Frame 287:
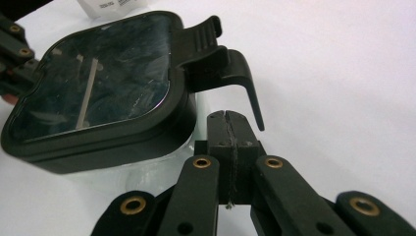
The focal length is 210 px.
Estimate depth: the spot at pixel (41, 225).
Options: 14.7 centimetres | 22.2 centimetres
14.7 centimetres
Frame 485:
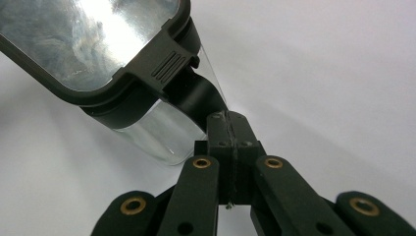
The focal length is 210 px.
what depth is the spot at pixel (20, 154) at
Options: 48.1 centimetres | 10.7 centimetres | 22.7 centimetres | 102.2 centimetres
22.7 centimetres
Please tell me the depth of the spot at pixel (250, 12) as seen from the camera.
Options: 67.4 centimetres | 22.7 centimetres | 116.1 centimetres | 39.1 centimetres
22.7 centimetres
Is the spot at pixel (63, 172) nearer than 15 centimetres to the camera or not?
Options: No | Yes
No
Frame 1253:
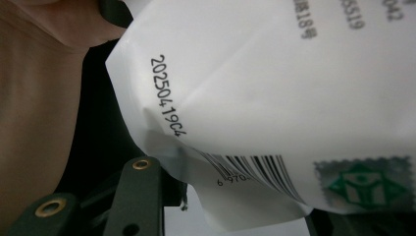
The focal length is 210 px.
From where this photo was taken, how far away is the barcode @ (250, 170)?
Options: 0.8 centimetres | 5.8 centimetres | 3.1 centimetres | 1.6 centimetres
5.8 centimetres
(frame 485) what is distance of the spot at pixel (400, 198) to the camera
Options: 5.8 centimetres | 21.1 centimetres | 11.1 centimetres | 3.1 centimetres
11.1 centimetres
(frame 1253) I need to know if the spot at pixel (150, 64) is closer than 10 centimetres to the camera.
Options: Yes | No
Yes
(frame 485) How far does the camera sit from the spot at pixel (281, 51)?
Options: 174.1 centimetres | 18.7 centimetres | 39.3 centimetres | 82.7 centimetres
18.7 centimetres
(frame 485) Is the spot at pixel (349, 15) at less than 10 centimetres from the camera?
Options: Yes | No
No
